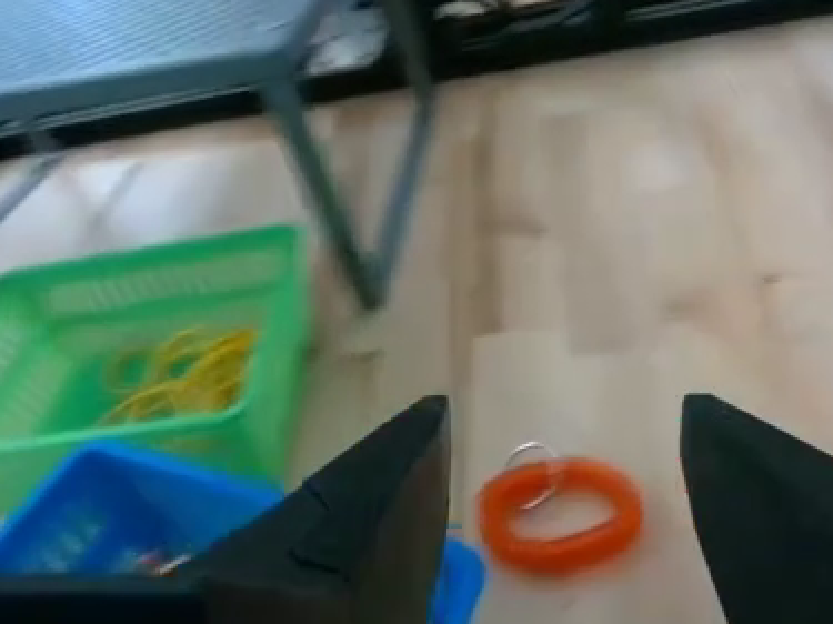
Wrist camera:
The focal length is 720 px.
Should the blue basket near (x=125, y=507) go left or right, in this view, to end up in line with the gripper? Right.
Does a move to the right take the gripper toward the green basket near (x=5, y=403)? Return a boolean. False
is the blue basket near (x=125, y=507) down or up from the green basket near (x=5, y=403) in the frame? Down.
